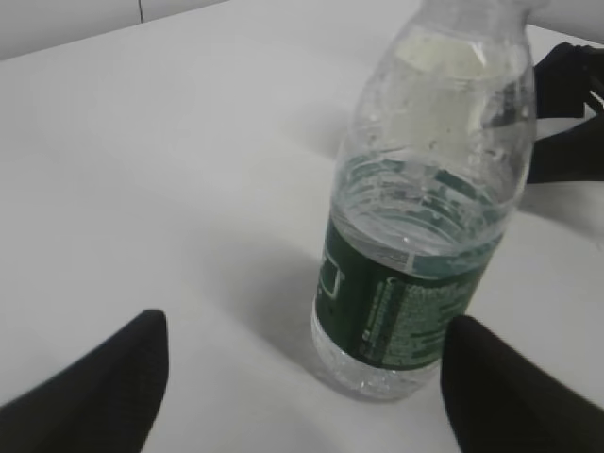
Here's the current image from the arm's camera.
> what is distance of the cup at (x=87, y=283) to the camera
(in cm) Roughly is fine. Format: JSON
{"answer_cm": null}
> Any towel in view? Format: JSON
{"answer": false}
